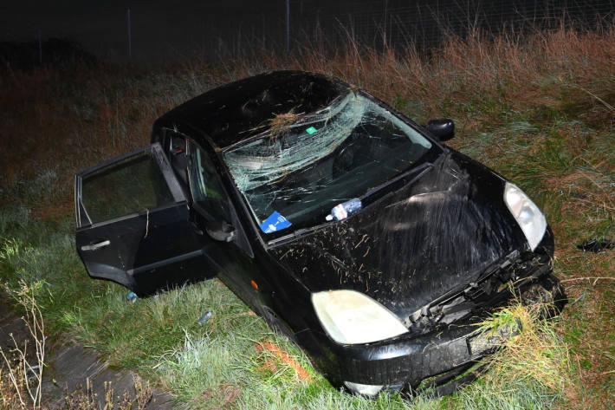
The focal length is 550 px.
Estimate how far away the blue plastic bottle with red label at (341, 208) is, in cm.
340.0
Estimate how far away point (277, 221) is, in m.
3.412
